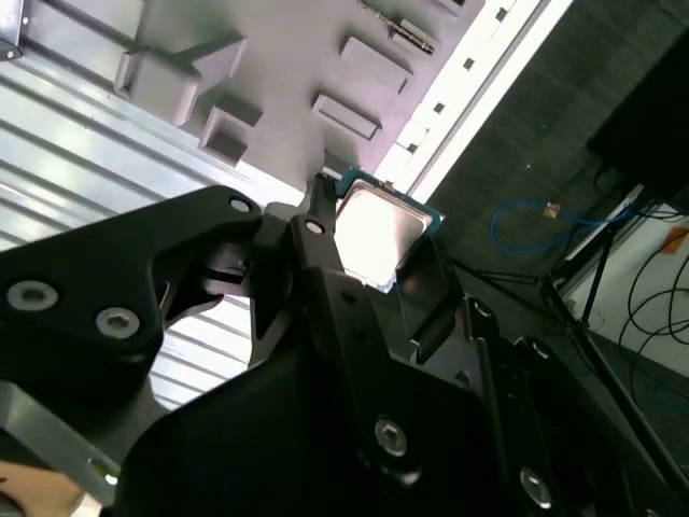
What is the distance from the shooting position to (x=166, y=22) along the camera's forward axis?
12.61 inches

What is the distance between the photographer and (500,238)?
1.396m

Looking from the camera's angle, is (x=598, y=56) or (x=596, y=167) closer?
(x=598, y=56)

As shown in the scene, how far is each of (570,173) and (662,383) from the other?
3.128 ft

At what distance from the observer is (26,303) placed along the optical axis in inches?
2.39

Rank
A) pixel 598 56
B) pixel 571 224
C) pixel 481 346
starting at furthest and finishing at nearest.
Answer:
1. pixel 571 224
2. pixel 598 56
3. pixel 481 346

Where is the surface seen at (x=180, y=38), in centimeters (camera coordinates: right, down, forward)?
(-12.5, -16.7, 32.5)

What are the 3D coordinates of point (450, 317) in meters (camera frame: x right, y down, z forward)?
(0.032, 0.018, 0.127)

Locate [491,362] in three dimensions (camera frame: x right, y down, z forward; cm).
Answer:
(3.3, 2.4, 9.5)

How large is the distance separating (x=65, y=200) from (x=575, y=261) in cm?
127.8

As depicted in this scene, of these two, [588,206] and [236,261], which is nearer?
[236,261]

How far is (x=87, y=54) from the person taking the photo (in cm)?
33.9

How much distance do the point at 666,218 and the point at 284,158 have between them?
1.256 metres

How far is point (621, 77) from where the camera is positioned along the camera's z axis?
111.9 centimetres

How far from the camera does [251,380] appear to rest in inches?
2.80

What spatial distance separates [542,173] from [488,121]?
0.243 metres

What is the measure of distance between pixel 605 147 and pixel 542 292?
45.6 centimetres

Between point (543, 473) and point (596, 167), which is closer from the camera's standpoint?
point (543, 473)

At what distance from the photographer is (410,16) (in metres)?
0.314

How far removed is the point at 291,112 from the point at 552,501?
0.335m

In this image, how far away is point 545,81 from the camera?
3.711 feet

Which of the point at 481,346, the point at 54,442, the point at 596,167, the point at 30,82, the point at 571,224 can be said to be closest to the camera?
the point at 54,442

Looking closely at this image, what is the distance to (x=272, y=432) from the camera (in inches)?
2.53
